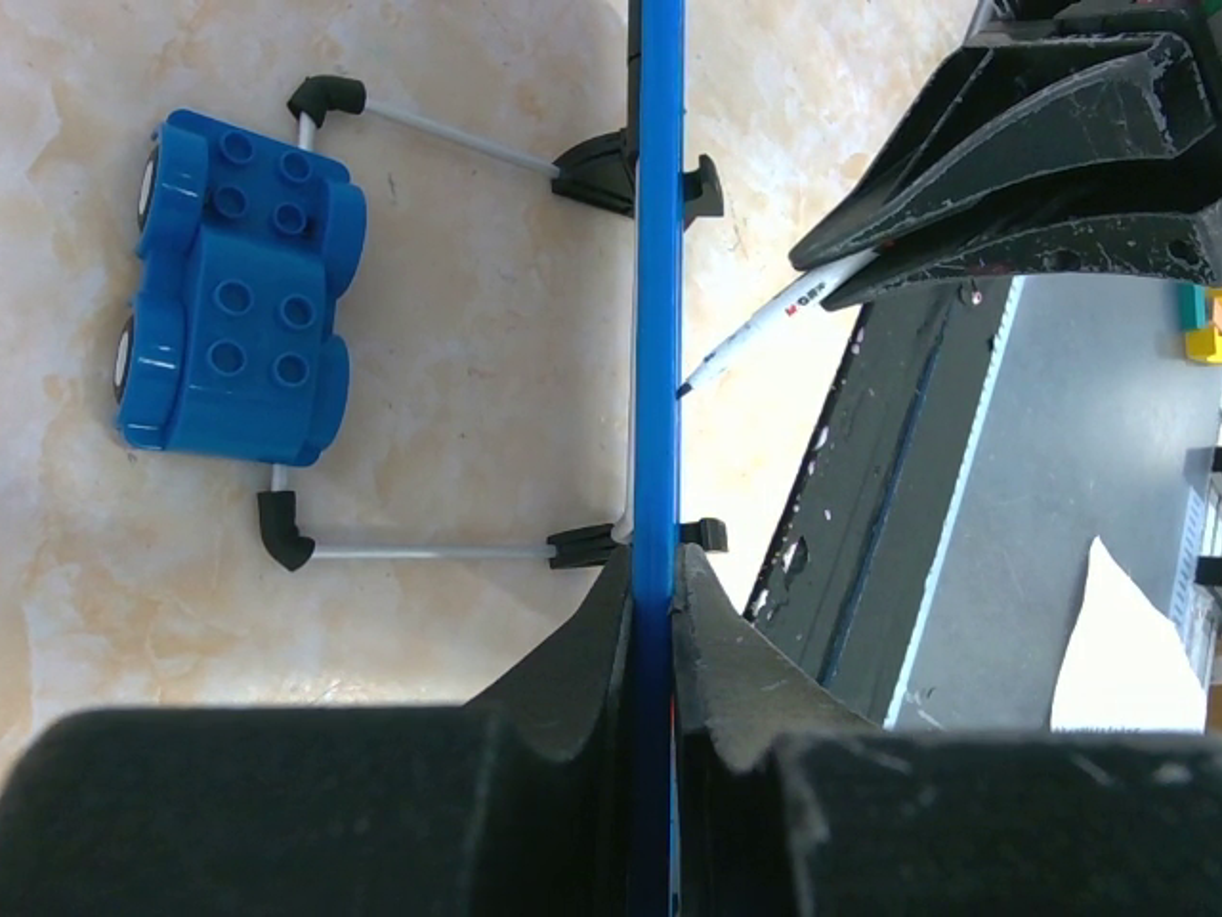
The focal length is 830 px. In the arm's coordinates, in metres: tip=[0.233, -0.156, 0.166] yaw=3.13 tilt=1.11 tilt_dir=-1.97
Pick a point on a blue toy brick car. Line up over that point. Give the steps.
Blue toy brick car: pixel (252, 209)
Where the gripper would land: (371, 558)
Gap right in the image ≈ -0.047 m
Gap up in the image ≈ 0.098 m
Image right, in the arm's axes = (cos(yaw), sin(yaw)) = (cos(3.13), sin(3.13)) = (-1.000, 0.012)
Image up, in the arm's axes = (-sin(yaw), cos(yaw)) = (-0.012, -1.000)
Move = gap right × image right + gap up × image up = -0.047 × (-1.000, 0.012) + 0.098 × (-0.012, -1.000) = (0.046, -0.099) m
New position = tip + move = (0.233, -0.156) + (0.046, -0.099) = (0.279, -0.255) m
Distance to move = √(0.046² + (-0.099)²) = 0.109 m
Already lined up (within 0.02 m)? 0.109 ≥ 0.02, so no
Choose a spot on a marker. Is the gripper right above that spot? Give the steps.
Marker: pixel (802, 295)
Where the gripper would land: (371, 558)
Gap right in the image ≈ 0.098 m
Gap up in the image ≈ 0.083 m
Image right, in the arm's axes = (cos(yaw), sin(yaw)) = (cos(3.13), sin(3.13)) = (-1.000, 0.012)
Image up, in the arm's axes = (-sin(yaw), cos(yaw)) = (-0.012, -1.000)
Move = gap right × image right + gap up × image up = 0.098 × (-1.000, 0.012) + 0.083 × (-0.012, -1.000) = (-0.099, -0.082) m
New position = tip + move = (0.233, -0.156) + (-0.099, -0.082) = (0.134, -0.238) m
Distance to move = √((-0.099)² + (-0.082)²) = 0.129 m
Lined up (within 0.02 m)? 0.129 ≥ 0.02, so no
